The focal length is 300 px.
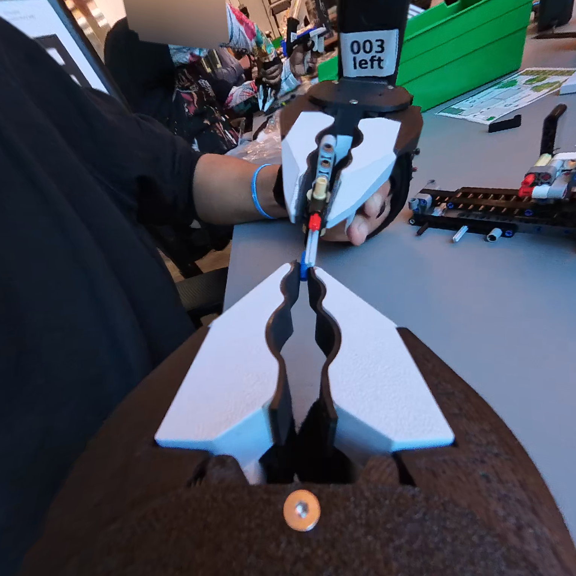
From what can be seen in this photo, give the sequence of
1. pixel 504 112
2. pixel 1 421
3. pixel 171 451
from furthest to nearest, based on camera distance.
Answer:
pixel 504 112 > pixel 1 421 > pixel 171 451

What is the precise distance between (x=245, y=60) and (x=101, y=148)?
1.456 metres

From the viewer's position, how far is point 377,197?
20.0cm

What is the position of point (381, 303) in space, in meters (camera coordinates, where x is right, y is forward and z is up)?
(0.072, 0.226, -0.012)

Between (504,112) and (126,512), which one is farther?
(504,112)

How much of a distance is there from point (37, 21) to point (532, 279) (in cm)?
76.6

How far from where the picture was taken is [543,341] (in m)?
0.155

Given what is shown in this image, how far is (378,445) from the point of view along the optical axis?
62 mm

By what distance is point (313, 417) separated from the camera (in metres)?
0.175

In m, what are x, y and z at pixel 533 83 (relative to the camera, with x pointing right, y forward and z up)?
(0.328, 0.395, 0.270)

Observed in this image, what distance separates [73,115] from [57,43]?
349mm

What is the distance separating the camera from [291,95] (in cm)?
118.1

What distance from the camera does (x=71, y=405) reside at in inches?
8.97

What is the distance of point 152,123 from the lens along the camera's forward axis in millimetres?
427

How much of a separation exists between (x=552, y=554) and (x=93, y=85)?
783mm

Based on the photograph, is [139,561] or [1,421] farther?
[1,421]

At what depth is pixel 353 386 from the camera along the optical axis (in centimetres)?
7.4

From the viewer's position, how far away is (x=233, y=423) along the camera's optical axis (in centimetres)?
6.7

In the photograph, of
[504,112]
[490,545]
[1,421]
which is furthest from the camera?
[504,112]

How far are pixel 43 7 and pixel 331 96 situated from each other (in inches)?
24.13

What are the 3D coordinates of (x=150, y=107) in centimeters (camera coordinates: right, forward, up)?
(-38.3, 91.7, 50.9)

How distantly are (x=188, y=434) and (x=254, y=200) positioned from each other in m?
0.367
